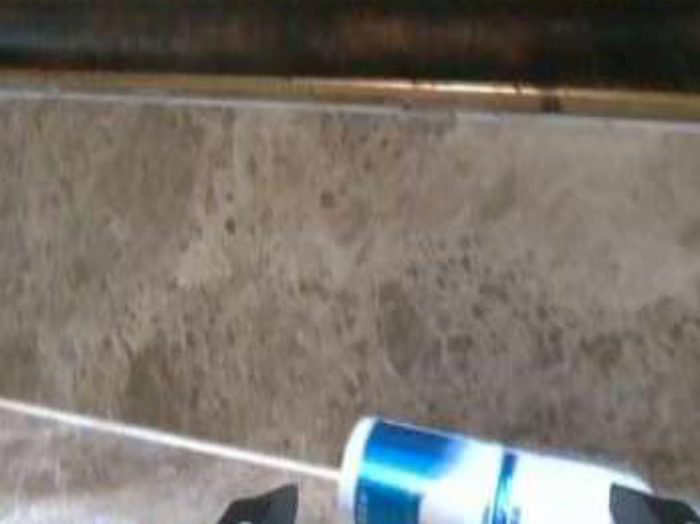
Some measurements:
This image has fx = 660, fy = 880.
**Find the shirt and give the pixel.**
I can't tell, because I don't see any shirt.

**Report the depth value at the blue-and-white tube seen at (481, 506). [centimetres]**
Somewhere near 22.1 centimeters.

